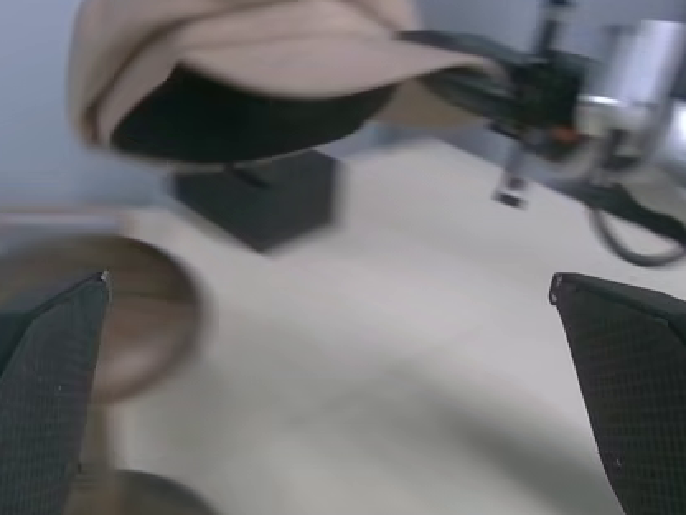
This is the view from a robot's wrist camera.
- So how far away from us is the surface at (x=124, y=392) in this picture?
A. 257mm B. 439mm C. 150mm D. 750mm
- A. 257mm
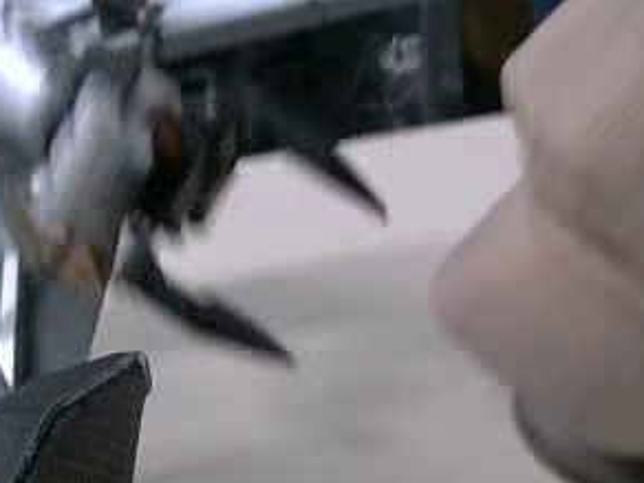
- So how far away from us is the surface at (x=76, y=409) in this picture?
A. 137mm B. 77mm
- B. 77mm
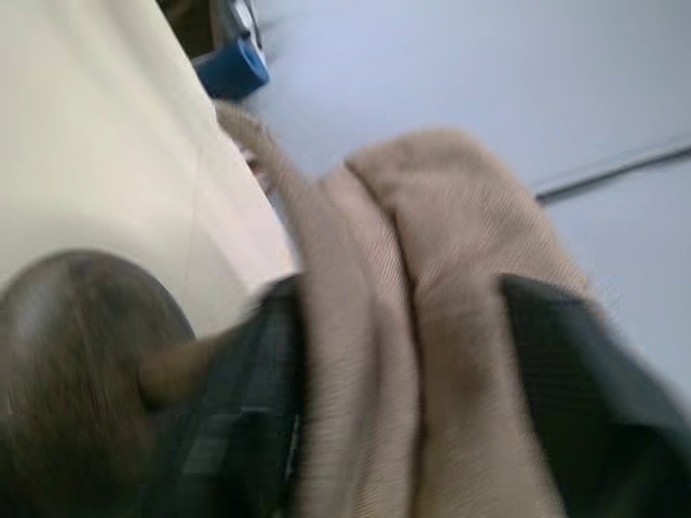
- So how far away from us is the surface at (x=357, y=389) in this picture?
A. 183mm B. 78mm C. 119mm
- B. 78mm
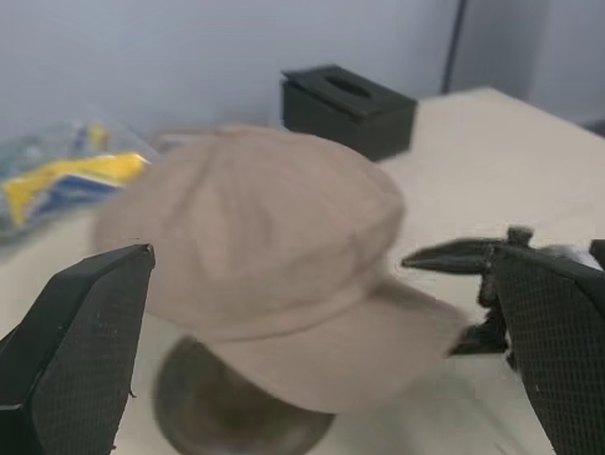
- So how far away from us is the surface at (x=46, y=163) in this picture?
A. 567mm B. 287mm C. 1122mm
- A. 567mm
